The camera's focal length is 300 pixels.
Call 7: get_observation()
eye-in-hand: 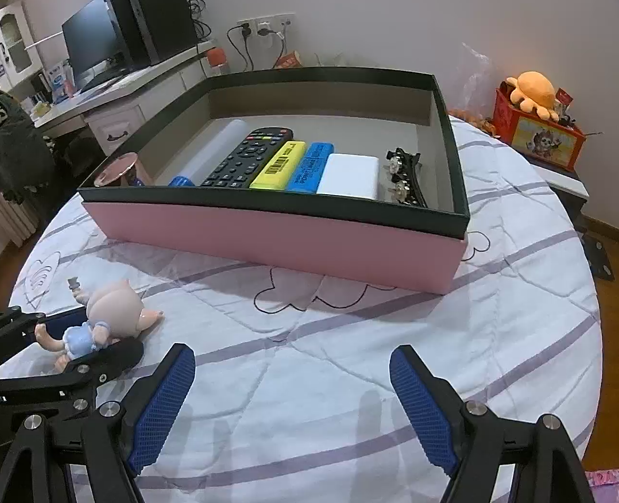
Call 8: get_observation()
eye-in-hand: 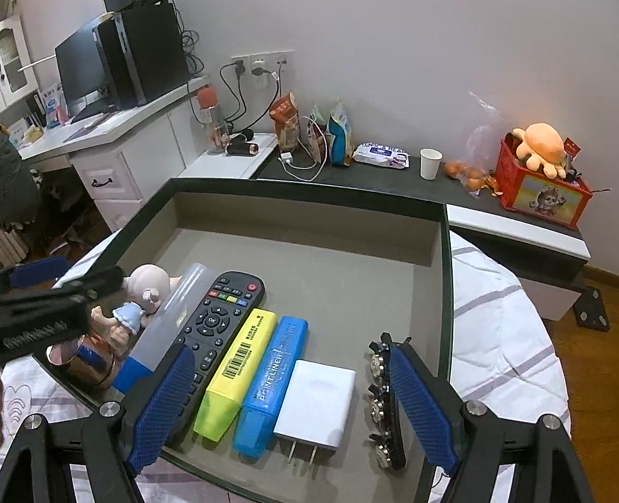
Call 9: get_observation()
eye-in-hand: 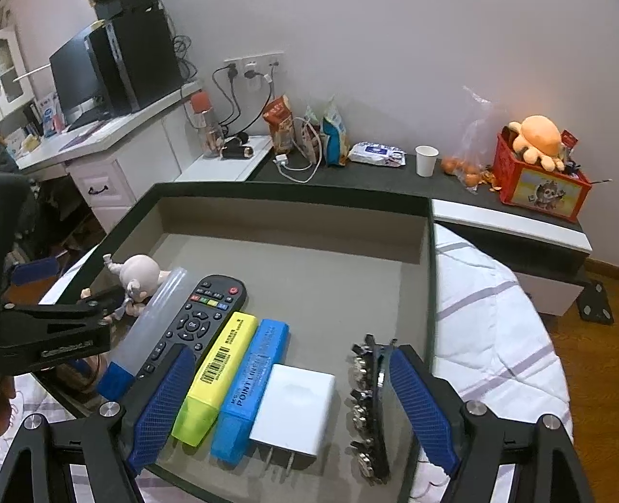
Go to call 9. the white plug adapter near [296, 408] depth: 0.149 metres
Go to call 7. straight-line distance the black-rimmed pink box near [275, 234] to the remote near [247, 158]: 0.111 metres
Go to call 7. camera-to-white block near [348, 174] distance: 0.199 metres
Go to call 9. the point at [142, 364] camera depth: 0.182 metres
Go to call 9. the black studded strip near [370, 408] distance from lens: 0.155 metres
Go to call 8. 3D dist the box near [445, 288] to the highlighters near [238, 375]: 0.148 metres
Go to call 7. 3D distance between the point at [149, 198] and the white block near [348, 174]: 0.135 metres
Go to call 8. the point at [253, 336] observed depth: 0.202 metres
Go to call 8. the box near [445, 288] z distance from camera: 0.184 metres
